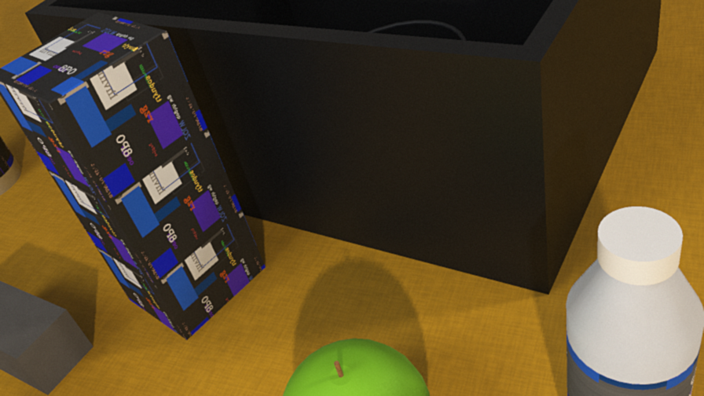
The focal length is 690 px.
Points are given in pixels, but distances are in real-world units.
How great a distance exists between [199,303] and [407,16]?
1.272 ft

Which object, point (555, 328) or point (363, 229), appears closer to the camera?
point (555, 328)

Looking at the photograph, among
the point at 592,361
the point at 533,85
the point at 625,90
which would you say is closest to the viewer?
the point at 592,361

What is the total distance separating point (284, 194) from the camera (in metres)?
0.514

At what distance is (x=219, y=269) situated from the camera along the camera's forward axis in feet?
1.559

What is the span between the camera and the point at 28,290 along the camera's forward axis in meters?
0.548

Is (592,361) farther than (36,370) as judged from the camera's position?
No

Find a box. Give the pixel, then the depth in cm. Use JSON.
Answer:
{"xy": [136, 166], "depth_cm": 39.9}

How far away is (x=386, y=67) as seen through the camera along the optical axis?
15.03 inches

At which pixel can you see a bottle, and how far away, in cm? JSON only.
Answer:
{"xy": [634, 312], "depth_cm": 27.0}

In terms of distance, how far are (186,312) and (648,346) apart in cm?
29.8

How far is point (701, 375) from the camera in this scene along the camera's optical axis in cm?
37.7

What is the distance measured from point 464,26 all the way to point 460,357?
1.246 ft

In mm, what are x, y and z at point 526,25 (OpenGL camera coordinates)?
(164, 162, -650)

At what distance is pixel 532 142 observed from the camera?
365 millimetres

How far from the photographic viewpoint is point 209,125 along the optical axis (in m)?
0.504

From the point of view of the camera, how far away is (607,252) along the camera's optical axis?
0.264m

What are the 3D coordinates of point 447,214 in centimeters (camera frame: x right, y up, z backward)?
(6.0, -1.1, -43.7)

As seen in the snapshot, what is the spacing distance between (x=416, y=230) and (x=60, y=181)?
22.9 cm
